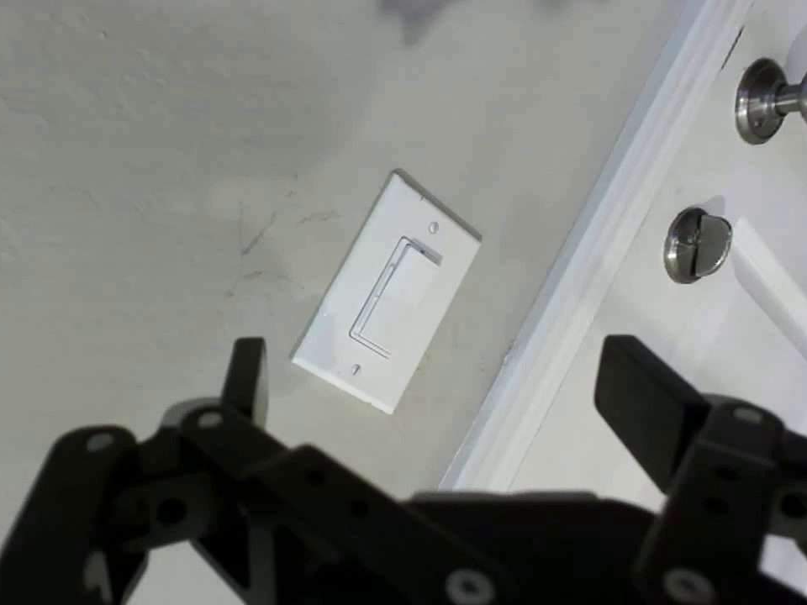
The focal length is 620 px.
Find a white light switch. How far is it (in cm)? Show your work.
Position in the image: (398, 294)
Opposite edges: (339, 388), (441, 203)
Span in pixels = sqrt((441 - 339)^2 + (388 - 203)^2) = 211 px
Actual span ≈ 12.5 cm
Distance = focal length * actual span / span in pixels = 620 * 12.5 / 211 = 36.7 cm
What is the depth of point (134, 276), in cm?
29.8
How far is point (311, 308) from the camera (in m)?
0.34
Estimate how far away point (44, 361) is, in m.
0.29
